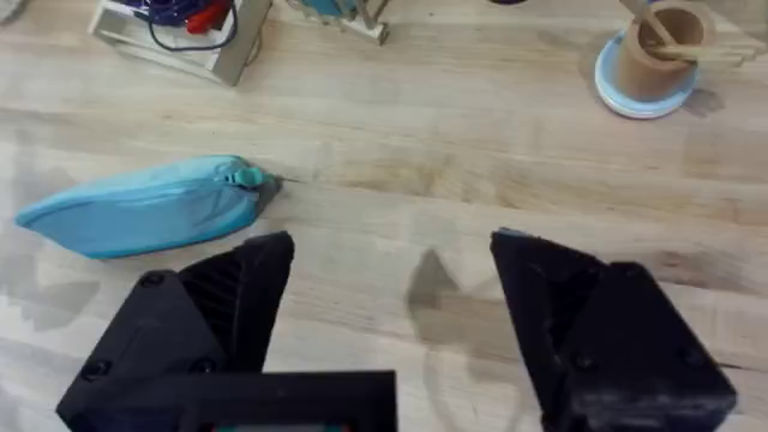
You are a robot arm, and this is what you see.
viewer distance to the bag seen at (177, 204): 39 centimetres.
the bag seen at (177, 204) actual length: 24 centimetres.
